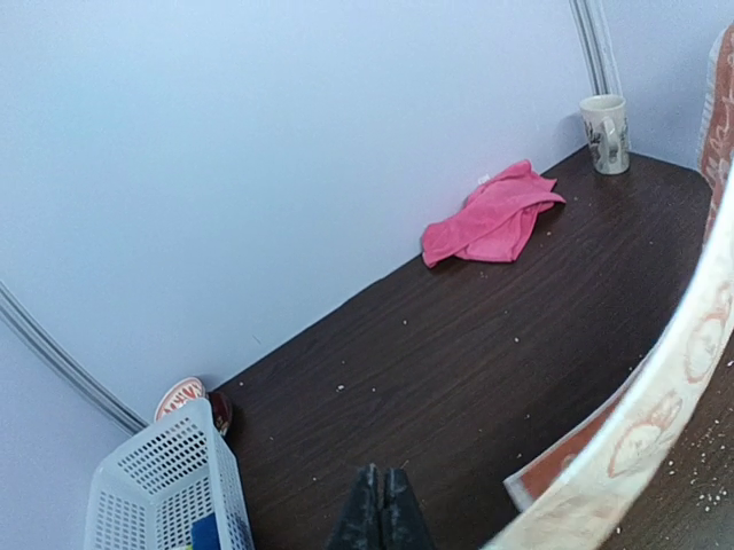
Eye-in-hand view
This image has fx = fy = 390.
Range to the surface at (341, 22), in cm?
Roughly 48.4 cm

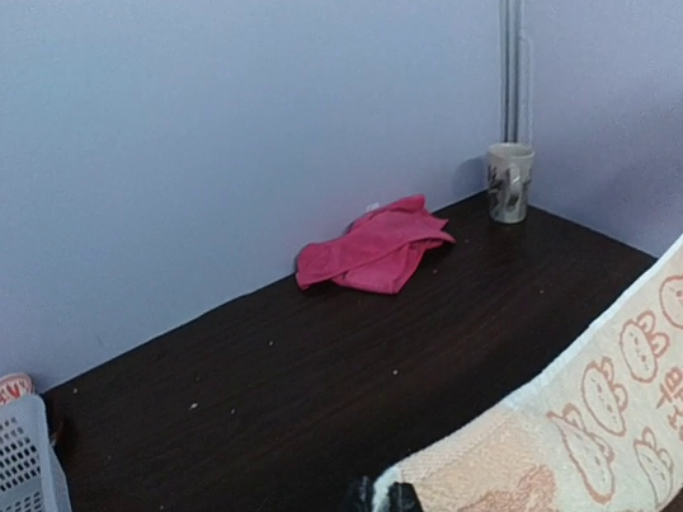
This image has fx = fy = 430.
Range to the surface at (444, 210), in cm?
Roughly 85.7 cm

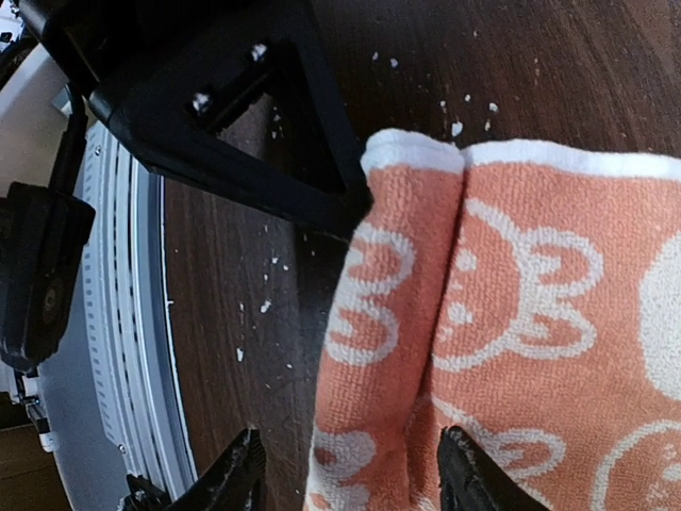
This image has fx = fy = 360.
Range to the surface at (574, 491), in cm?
Roughly 7.9 cm

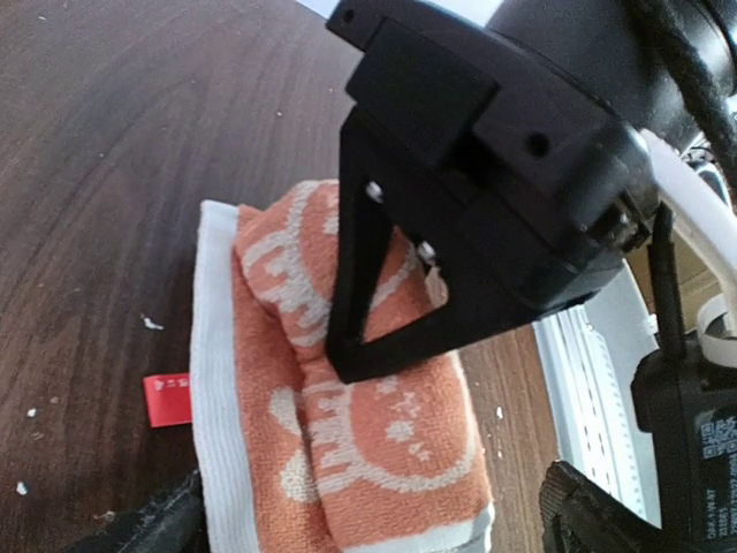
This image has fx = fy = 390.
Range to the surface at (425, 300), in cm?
Roughly 11.3 cm

